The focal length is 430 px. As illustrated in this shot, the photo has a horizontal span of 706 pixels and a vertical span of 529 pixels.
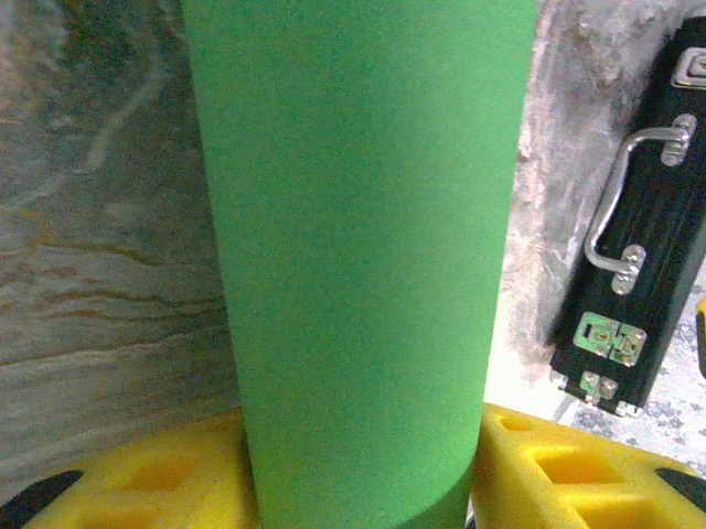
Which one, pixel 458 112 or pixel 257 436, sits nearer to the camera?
pixel 458 112

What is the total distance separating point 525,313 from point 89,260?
0.247 meters

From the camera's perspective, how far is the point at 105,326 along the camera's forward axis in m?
0.073

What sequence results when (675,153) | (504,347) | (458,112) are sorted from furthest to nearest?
(675,153) > (504,347) > (458,112)

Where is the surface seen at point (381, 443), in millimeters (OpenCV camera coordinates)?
(3, 27, 64)

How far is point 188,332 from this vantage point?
8.6 cm

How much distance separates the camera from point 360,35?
0.044 metres

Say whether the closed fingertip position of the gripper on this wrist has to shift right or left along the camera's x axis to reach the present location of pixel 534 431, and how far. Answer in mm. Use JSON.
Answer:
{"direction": "right", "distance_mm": 30}

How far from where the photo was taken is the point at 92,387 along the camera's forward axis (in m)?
0.074

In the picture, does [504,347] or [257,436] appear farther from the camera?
[504,347]

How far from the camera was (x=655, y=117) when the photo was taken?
0.308m

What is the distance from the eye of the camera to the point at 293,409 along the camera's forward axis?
0.063 meters

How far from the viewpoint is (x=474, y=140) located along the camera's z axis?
0.170 feet

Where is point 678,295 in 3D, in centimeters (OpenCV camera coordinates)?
(22.3, 2.1, 29.8)

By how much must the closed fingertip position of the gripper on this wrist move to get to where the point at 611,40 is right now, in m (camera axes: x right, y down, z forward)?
(0.131, -0.153, 0.131)

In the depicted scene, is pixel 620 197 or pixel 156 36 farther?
pixel 620 197

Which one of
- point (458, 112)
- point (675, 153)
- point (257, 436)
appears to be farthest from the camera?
point (675, 153)

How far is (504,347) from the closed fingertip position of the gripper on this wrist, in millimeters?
185

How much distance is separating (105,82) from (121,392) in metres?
0.053

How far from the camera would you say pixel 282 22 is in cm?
4.4

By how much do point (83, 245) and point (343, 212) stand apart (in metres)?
0.044

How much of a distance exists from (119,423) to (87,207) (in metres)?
0.042

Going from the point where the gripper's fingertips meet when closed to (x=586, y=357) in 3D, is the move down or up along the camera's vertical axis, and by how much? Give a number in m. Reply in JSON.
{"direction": "down", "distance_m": 0.033}

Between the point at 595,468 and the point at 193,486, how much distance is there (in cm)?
6.2

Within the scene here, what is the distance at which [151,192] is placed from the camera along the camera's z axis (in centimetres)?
7.1

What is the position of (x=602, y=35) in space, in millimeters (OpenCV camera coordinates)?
(121, -114, 212)
